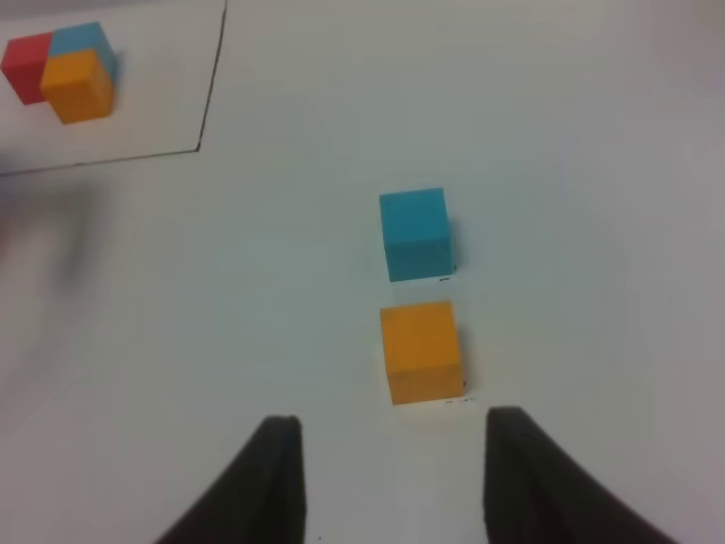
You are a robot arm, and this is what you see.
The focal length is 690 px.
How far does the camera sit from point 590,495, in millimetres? 88 millimetres
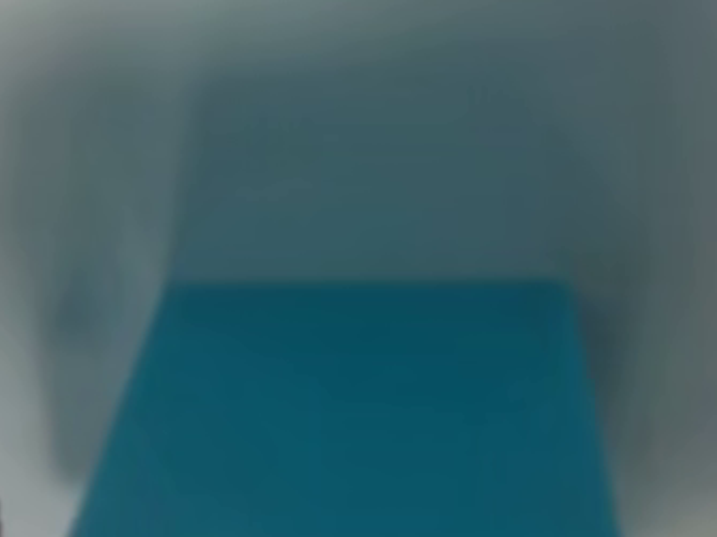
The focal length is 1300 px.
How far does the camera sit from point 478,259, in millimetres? 128 millimetres
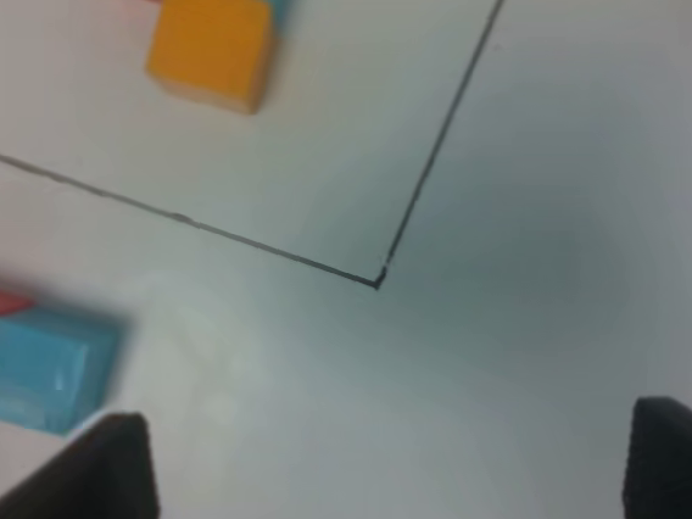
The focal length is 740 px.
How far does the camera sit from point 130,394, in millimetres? 335 millimetres
